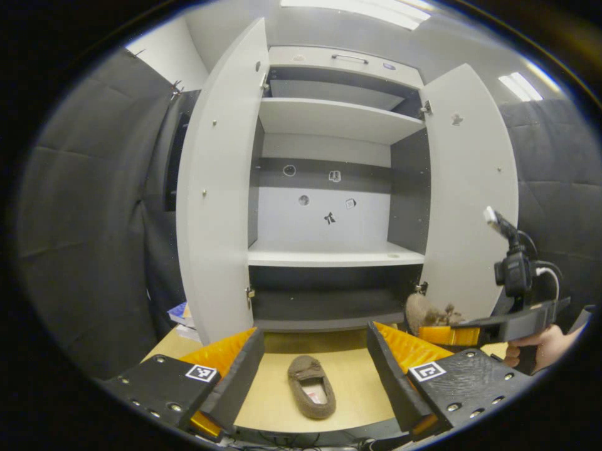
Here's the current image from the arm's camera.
The range from the camera to the pale shoe cabinet near 334,119 is 52.5 centimeters.
When the point at 481,255 and the point at 429,101 are compared by distance to the camera, the closer is the point at 481,255.
From the viewpoint of this photo, the point at 271,309 is 53.1 centimeters away.
The distance between the camera and the point at 401,218 comes out to 61.6 centimeters.
The camera is separated from the point at 199,219 by 19.7 centimeters.
Measured from the camera, the point at 287,317 is 48.7 centimeters away.
In this image, the depth of the point at 280,86 is roughly 52.8 centimeters.
